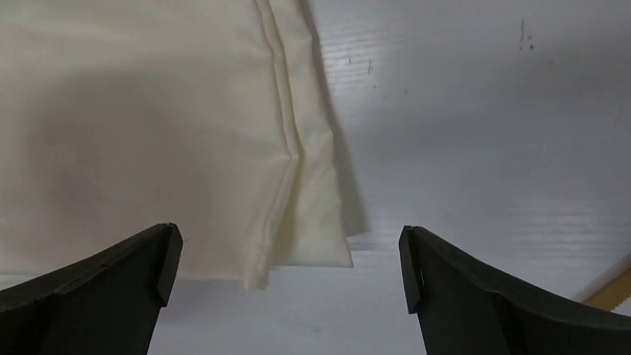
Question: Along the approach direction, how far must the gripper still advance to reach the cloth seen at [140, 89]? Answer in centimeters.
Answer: Roughly 13.1 cm ahead of the tips.

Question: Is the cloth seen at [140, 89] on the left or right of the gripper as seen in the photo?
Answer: Easy: left.

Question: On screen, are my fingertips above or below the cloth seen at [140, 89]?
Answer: The fingertips appear below the cloth seen at [140, 89] in the camera image.

